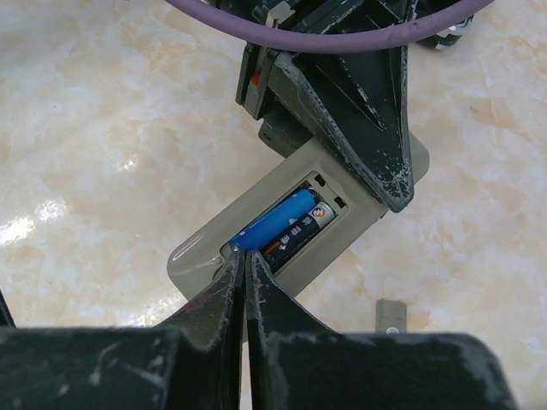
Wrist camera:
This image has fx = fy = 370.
what is distance of the dark grey battery at 303,231 to the camera
Answer: Roughly 15.9 cm from the viewpoint.
Determine whether the remote control at 201,248 is positioned at a distance of less than 30 cm from the camera.
Answer: Yes
If I'm looking through this camera, how far away is the spot at 359,307?
Answer: Its depth is about 30.1 cm.
Would the blue battery at 273,225 be farther from the viewpoint than the spot at 538,73?
Answer: No
In the actual world, the dark grey battery at 303,231 is how far from the remote control at 201,248?
Answer: I'd say 4.4 cm.
Find the distance between the loose grey battery cover at 390,314 and the camera.
Answer: Maybe 29.9 cm.
